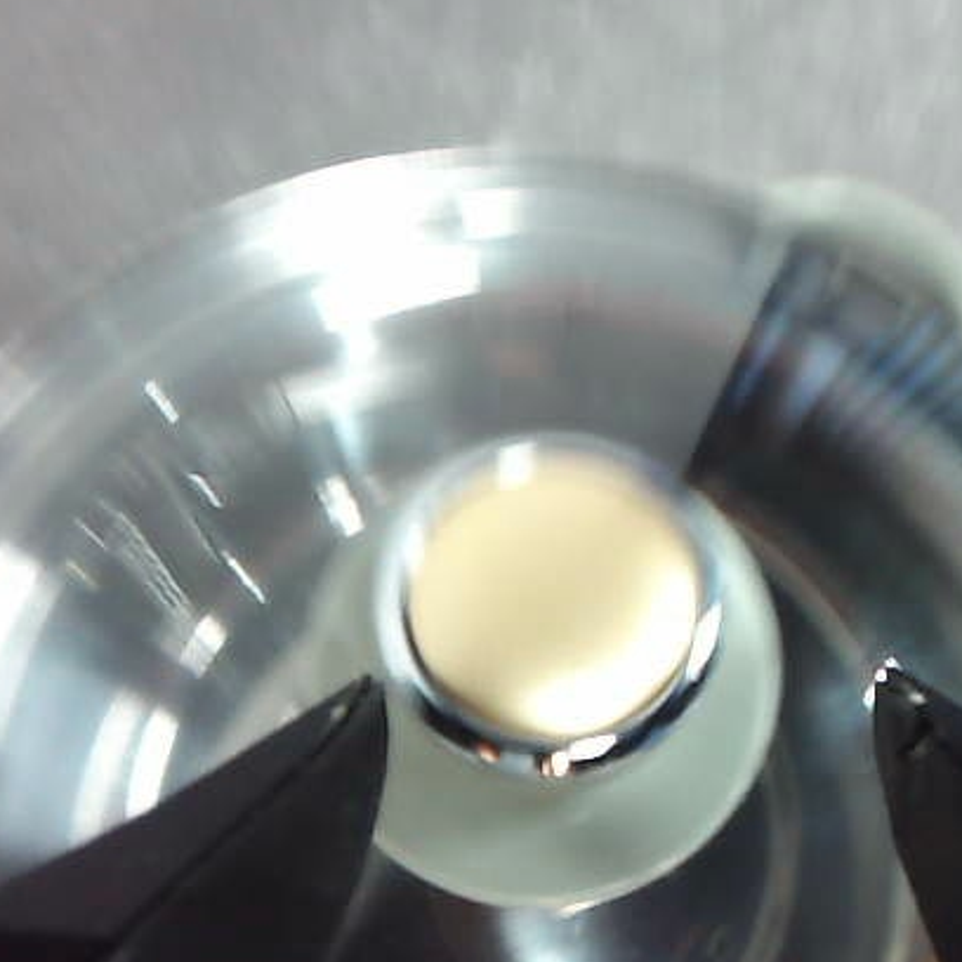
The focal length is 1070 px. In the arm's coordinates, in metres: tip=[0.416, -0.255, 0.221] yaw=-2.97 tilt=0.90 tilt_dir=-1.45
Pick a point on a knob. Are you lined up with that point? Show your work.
Knob: at (555, 630)
Going straight down, the gripper lands at: (627, 722)
Error right in the image ≈ -0.009 m
Error up in the image ≈ 0.012 m
Image right, in the arm's axes = (cos(yaw), sin(yaw)) = (cos(-2.97), sin(-2.97)) = (-0.985, -0.171)
Image up, in the arm's axes = (-sin(yaw), cos(yaw)) = (0.171, -0.985)
Move = error right × image right + error up × image up = -0.009 × (-0.985, -0.171) + 0.012 × (0.171, -0.985) = (0.011, -0.010) m
Goal = tip + move = (0.416, -0.255) + (0.011, -0.010) = (0.427, -0.265) m
Length of the move = √(0.011² + (-0.010)²) = 0.015 m
Lined up (within 0.02 m)? 0.015 < 0.02, so yes
